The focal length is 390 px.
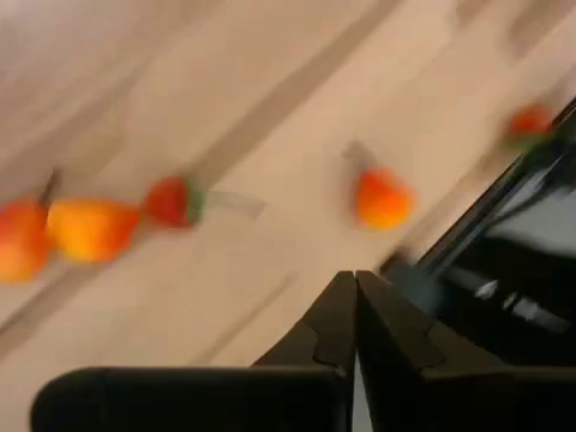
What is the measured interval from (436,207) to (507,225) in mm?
61

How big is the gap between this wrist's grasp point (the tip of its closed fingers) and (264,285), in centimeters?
11.5

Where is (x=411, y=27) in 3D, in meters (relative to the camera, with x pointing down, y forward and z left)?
(-0.105, 0.211, -0.069)

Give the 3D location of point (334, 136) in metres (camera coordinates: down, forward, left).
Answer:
(-0.043, 0.211, -0.026)

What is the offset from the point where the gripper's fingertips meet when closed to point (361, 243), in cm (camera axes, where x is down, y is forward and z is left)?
(-0.4, 12.2, -2.4)

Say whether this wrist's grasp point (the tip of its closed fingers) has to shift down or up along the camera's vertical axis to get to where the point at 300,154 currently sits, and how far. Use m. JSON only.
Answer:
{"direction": "up", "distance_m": 0.053}

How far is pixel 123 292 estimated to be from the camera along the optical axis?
7.70 inches

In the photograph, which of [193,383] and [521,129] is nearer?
[193,383]

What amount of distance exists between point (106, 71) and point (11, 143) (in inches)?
1.90

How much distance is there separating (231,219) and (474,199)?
0.530 ft

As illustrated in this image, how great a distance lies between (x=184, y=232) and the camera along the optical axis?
0.651 ft

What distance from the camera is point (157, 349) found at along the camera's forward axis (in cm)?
20.7

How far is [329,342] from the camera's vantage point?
0.211 ft

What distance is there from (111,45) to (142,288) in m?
0.112

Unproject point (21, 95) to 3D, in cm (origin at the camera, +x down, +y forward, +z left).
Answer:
(-4.9, 16.8, 10.8)

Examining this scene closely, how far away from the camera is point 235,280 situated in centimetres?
21.1

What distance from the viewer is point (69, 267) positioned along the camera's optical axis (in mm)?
186

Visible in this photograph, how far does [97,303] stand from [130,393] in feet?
0.581

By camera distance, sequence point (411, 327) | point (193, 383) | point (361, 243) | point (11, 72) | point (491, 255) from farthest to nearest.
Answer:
point (491, 255), point (361, 243), point (11, 72), point (411, 327), point (193, 383)

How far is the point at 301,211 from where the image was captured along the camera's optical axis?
21.5 cm

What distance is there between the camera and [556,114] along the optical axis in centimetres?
25.6

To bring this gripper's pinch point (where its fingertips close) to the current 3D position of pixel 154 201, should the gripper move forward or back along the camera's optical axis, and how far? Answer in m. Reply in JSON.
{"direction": "forward", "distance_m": 0.076}

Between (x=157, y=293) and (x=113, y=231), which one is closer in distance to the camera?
(x=113, y=231)

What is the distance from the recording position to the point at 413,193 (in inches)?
9.21

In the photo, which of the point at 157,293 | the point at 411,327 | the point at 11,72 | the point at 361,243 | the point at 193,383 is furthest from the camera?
the point at 361,243

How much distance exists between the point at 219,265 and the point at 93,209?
6.7cm

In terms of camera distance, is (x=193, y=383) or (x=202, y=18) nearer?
(x=193, y=383)
